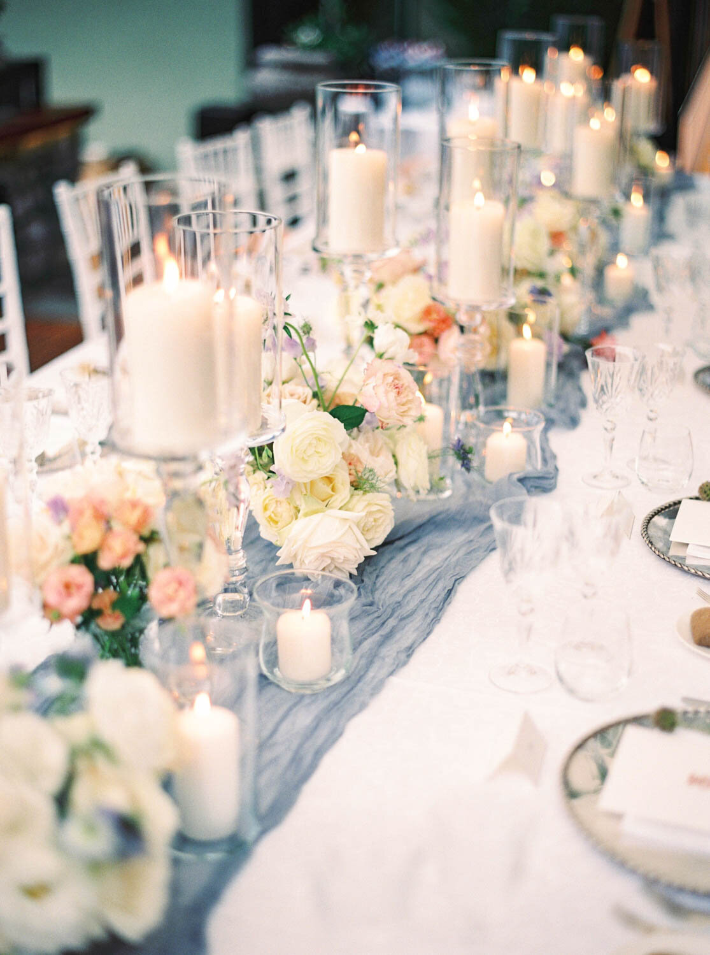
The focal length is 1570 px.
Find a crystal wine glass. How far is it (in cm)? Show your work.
Location: (525, 579)
Endpoints: (521, 692), (525, 497)
Apparent size = sqrt((525 - 521)**2 + (692 - 497)**2) = 195 px
Actual size ~ 16.4 cm
Depth = focal length * actual size / apparent size = 1570 * 16.4 / 195 = 132.0 cm
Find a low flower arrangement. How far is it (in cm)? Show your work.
Location: (340, 453)
Endpoints: (307, 569), (372, 323)
Apparent size = sqrt((372 - 307)**2 + (569 - 323)**2) = 254 px
Actual size ~ 25.2 cm
Depth = focal length * actual size / apparent size = 1570 * 25.2 / 254 = 155.8 cm
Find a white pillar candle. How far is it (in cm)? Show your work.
Location: (207, 769)
Endpoints: (205, 694), (207, 840)
Apparent size = sqrt((207 - 205)**2 + (840 - 694)**2) = 146 px
Actual size ~ 10.9 cm
Depth = focal length * actual size / apparent size = 1570 * 10.9 / 146 = 117.2 cm
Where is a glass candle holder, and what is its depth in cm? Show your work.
Location: (210, 729)
Endpoints: (197, 617), (221, 854)
Apparent size = sqrt((221 - 197)**2 + (854 - 617)**2) = 238 px
Actual size ~ 17.8 cm
Depth = focal length * actual size / apparent size = 1570 * 17.8 / 238 = 117.4 cm
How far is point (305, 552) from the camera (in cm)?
149.2
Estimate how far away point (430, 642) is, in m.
1.45
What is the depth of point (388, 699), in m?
1.36
